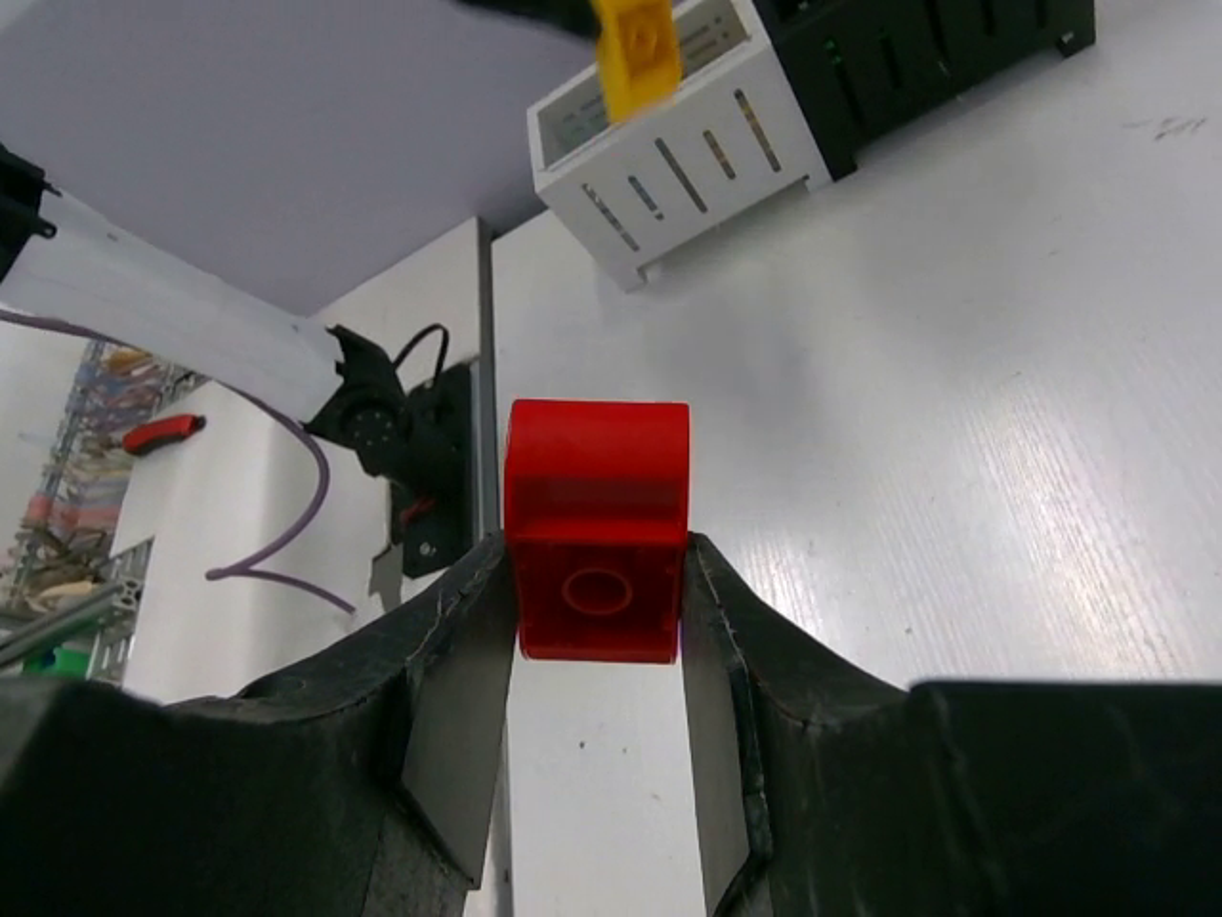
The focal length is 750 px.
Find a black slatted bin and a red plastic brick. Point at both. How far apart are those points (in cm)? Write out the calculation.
Black slatted bin: at (917, 58), depth: about 49.4 cm
Red plastic brick: at (596, 478), depth: about 12.8 cm
Difference across the image: about 33.3 cm
Depth difference = 49.4 - 12.8 = 36.6 cm
Straight-line distance = sqrt(difference across the image^2 + depth difference^2) = sqrt(33.3^2 + 36.6^2) = 49.5 cm
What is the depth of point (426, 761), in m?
0.079
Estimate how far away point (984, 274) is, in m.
0.477
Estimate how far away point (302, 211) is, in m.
0.779
